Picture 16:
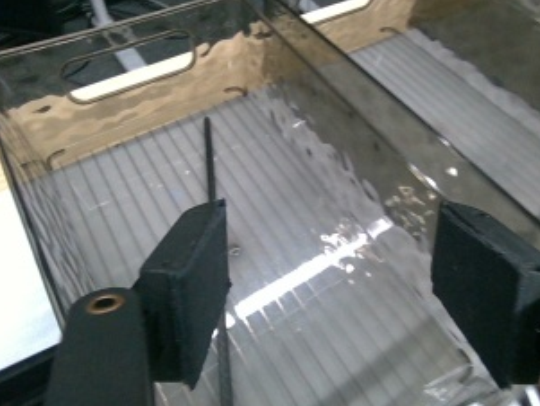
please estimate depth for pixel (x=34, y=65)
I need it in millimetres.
222 mm
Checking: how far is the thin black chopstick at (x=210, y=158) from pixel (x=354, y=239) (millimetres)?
110 mm
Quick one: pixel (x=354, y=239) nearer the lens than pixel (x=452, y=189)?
No
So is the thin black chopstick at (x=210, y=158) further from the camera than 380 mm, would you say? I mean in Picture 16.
No
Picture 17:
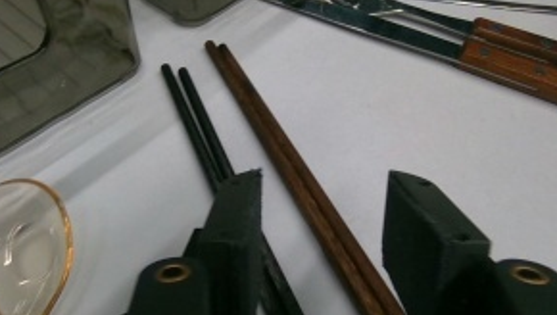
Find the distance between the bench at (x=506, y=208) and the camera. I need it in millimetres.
164 mm
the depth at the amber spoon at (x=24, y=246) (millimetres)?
137 mm
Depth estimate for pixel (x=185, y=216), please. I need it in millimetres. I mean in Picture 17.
150 mm
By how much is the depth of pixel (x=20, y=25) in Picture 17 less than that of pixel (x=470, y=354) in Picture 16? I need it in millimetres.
62 mm
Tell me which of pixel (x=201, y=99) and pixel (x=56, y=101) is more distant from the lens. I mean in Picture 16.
Pixel (x=201, y=99)
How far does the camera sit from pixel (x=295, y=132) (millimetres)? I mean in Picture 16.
263 mm
